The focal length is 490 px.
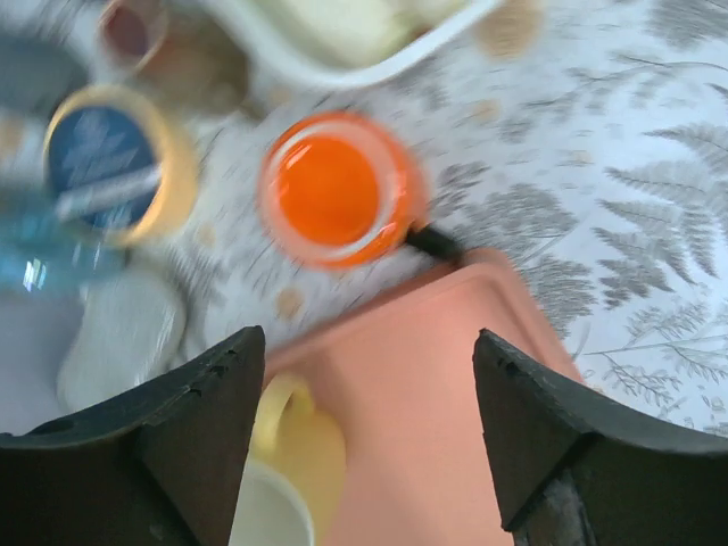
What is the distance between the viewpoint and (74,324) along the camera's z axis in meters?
0.409

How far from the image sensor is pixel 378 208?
0.824ft

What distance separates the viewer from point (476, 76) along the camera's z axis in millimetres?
312

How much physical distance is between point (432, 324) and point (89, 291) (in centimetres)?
26.7

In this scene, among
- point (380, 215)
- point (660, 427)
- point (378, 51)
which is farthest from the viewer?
point (378, 51)

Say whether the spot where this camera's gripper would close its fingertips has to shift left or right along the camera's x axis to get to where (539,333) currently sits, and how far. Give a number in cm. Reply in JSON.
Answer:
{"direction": "right", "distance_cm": 10.3}

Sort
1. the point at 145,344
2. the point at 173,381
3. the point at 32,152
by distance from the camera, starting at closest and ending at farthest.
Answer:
1. the point at 173,381
2. the point at 145,344
3. the point at 32,152

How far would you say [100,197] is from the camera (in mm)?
341

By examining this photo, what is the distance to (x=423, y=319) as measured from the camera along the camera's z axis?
323 mm

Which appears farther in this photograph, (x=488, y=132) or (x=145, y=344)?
(x=145, y=344)

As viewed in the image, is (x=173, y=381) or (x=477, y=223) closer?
(x=173, y=381)

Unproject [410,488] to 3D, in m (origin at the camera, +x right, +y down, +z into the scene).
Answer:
(0.032, 0.152, 0.341)

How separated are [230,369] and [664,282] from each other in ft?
0.942

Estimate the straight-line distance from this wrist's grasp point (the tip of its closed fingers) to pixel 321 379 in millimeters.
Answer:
206

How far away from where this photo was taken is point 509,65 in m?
0.307

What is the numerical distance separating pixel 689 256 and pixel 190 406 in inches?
12.27

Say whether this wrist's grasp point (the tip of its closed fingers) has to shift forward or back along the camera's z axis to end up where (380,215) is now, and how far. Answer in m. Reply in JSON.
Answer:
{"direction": "forward", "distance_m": 0.102}

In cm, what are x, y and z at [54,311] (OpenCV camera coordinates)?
(-26.8, 3.3, 42.4)

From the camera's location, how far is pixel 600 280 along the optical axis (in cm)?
30.9

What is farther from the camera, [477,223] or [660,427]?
[477,223]

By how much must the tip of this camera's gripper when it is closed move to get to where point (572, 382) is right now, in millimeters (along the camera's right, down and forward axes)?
(43, 2, -49)

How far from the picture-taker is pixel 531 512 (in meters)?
0.094

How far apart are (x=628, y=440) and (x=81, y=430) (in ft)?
0.261

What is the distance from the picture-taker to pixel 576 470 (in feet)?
0.242

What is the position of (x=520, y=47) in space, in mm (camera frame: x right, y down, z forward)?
(98, -141, 304)

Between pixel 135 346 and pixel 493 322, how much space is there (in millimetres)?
265

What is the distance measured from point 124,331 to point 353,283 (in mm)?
181
